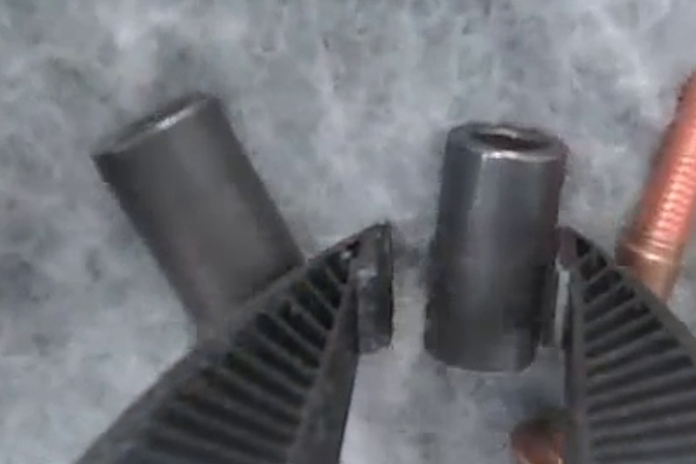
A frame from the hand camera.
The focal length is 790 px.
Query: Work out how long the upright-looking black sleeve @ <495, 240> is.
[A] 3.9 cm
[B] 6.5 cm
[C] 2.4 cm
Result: A
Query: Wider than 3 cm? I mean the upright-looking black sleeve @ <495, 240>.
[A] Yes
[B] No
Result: B
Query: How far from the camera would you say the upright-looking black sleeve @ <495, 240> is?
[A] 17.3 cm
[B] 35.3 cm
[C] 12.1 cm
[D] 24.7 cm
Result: C
